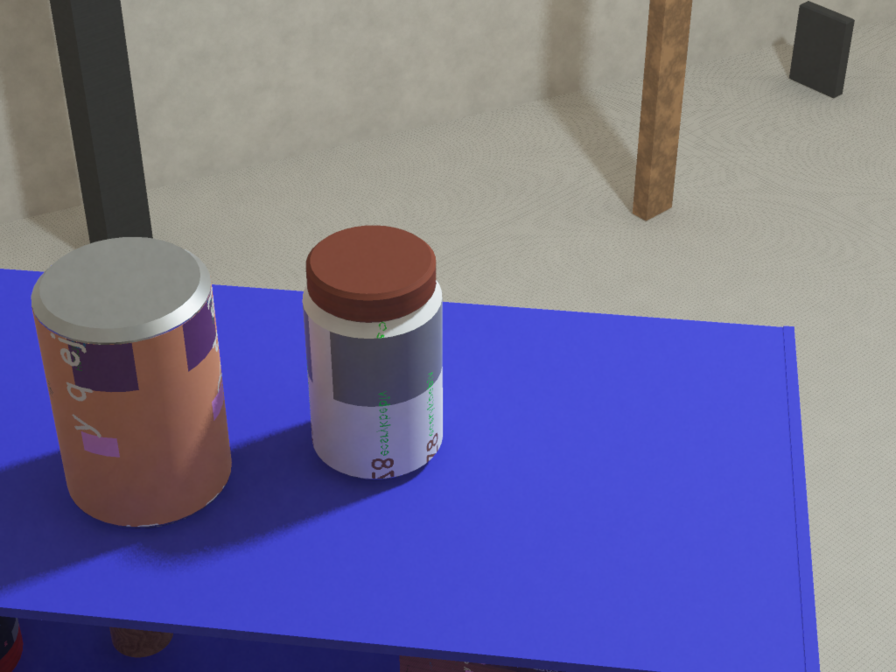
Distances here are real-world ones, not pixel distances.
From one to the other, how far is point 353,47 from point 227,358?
9.428 feet

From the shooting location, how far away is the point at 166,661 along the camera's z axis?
2.816 ft

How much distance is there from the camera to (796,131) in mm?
3770

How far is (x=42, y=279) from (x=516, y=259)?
270.7 cm

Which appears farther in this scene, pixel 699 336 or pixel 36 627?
pixel 36 627

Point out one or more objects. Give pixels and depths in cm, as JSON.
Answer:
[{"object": "can", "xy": [134, 380], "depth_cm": 64.2}]

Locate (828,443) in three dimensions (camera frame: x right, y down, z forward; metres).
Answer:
(0.690, 0.195, 2.870)

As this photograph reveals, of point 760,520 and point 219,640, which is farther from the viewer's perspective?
point 219,640

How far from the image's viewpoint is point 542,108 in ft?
12.664

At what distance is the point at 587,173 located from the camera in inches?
142.46

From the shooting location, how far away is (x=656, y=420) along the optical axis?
75.4 cm

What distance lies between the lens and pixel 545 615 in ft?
2.148

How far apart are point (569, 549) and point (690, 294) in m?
2.599

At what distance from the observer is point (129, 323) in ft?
2.075

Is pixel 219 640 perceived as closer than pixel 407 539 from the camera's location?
No

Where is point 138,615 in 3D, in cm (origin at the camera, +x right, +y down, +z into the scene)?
(-12.8, 11.6, 65.5)

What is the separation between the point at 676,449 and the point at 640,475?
2.6 cm

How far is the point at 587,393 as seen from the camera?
77.0 cm
